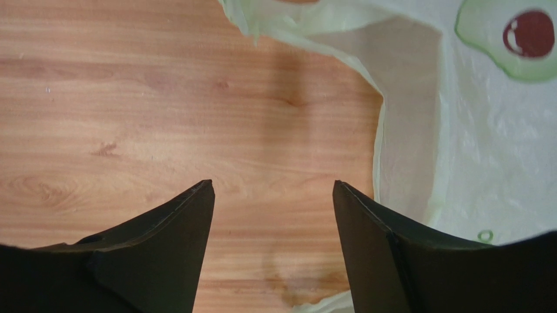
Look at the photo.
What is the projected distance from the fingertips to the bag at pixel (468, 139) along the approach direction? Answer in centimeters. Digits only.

8.4

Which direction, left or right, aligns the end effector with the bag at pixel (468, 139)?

right

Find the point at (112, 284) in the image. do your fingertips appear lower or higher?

higher

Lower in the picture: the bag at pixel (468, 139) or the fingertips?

the fingertips

